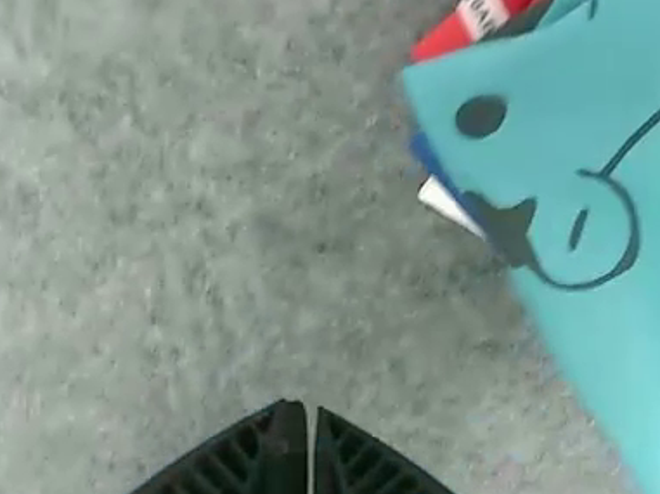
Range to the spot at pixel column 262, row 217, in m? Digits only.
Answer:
0.23
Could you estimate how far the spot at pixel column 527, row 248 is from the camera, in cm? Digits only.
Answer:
17
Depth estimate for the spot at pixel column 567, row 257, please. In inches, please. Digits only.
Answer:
7
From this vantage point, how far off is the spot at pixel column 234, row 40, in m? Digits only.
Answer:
0.22
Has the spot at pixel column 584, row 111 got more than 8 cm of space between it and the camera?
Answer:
Yes
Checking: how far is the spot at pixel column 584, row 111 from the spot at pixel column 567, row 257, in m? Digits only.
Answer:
0.03
